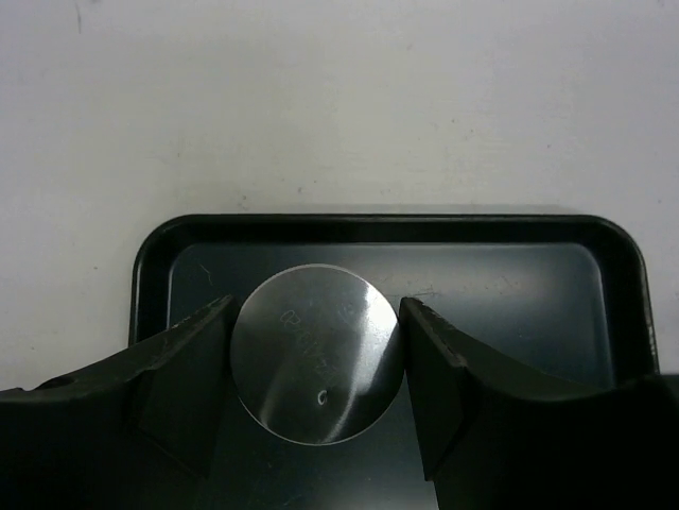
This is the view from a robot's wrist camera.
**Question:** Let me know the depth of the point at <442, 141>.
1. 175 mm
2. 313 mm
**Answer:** 2

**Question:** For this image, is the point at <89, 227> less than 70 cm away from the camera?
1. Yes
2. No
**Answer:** 1

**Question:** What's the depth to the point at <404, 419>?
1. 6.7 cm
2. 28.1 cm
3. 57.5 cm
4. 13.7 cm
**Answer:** 2

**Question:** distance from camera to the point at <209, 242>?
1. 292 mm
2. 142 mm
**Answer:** 1

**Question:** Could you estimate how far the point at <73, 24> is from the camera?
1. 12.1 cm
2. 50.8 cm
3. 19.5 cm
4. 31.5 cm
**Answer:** 4

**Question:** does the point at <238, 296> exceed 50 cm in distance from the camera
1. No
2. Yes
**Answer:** 1

